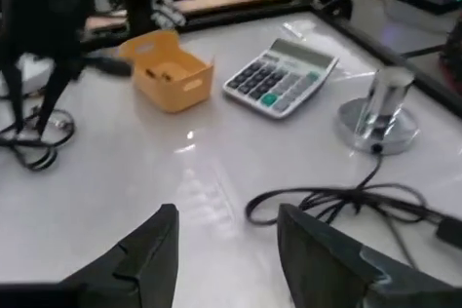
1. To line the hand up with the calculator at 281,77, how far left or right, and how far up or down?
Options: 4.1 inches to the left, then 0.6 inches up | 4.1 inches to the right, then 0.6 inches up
4.1 inches to the right, then 0.6 inches up
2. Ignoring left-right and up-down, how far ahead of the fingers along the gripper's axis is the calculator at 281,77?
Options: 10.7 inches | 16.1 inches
16.1 inches
